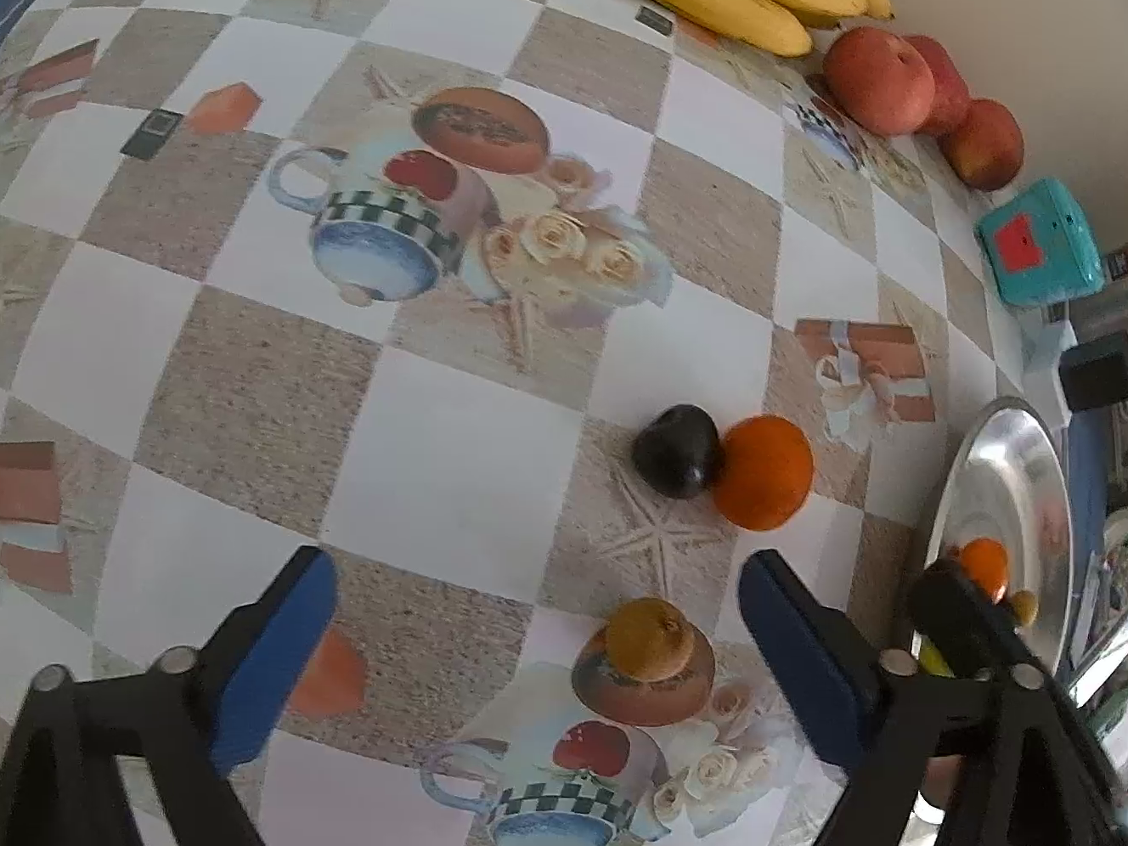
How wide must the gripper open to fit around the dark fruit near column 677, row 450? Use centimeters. 2.7 cm
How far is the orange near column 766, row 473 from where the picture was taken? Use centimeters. 14.2 cm
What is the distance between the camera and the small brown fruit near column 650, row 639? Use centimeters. 13.2 cm
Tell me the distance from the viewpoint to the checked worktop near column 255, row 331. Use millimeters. 142 mm
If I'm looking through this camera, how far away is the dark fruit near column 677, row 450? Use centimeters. 14.7 cm
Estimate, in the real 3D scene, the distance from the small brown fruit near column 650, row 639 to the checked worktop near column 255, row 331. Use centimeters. 14.7 cm
